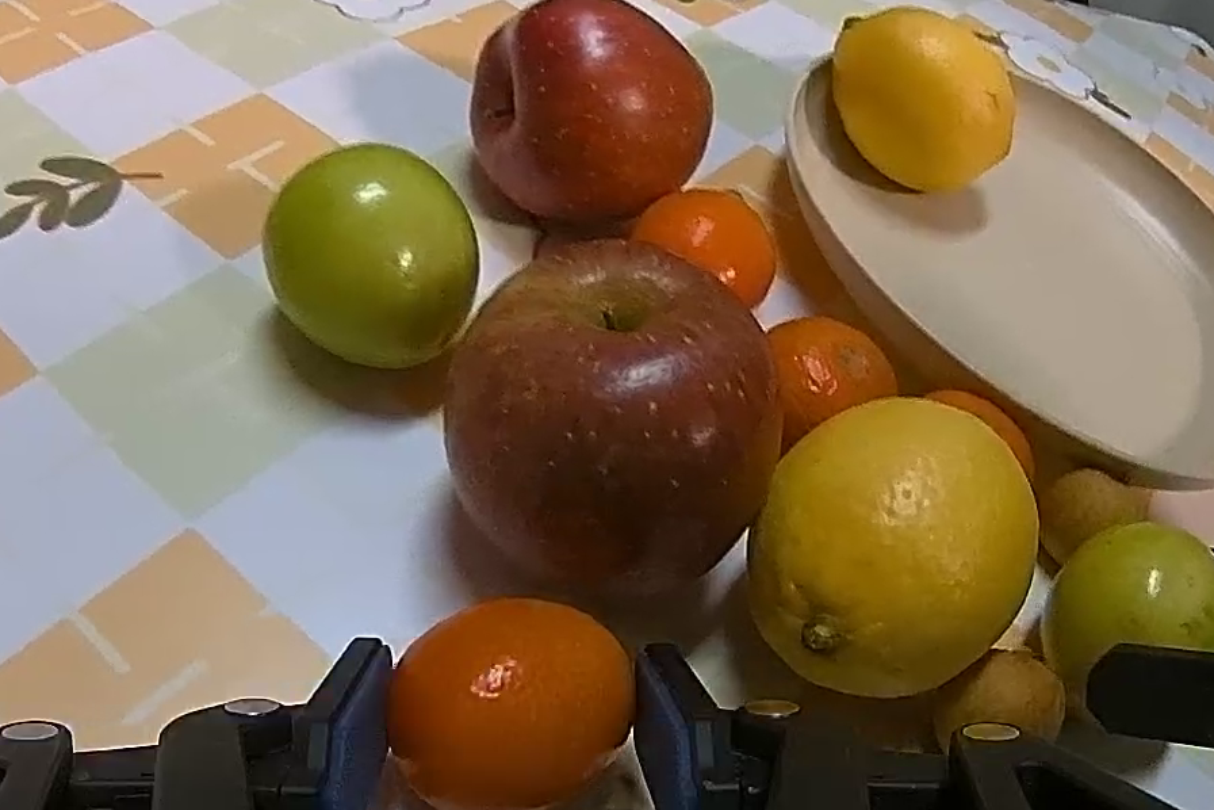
If a printed copy of the photo were rotated by 180 degrees once, where would the yellow lemon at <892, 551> be, right or left? -> left
If the green fruit at <374, 258> started tipping sideways toward the yellow lemon, which side of the green fruit at <374, 258>, left or right as the camera sees it, would need a brace? -> right
Suppose the red apple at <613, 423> gets towed away from the green fruit at <374, 258>. Which side of the red apple is at the front, left or right? -> right
If I flick the beige plate at <1072, 283> sideways toward whichever left-or-right border of the image is farthest, does it go left or right? -> left
